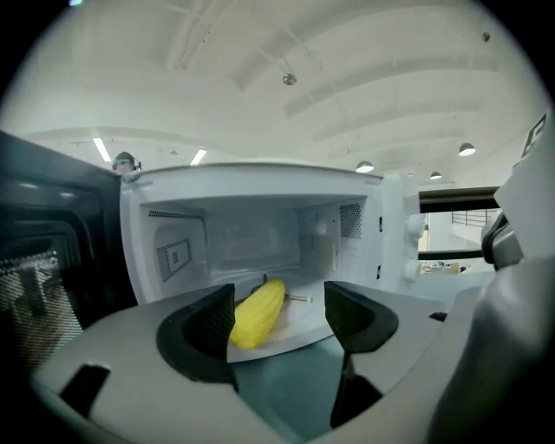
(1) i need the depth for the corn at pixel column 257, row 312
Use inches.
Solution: Roughly 6.0 in.
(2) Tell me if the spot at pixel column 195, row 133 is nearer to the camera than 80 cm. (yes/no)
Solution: No.
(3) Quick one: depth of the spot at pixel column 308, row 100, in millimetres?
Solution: Its depth is about 2359 mm.
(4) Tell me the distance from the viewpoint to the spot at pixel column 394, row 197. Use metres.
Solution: Close to 0.167 m.
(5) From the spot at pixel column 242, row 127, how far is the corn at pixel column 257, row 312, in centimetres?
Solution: 260.2 cm
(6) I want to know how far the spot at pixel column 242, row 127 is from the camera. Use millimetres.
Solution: Close to 1971 mm.
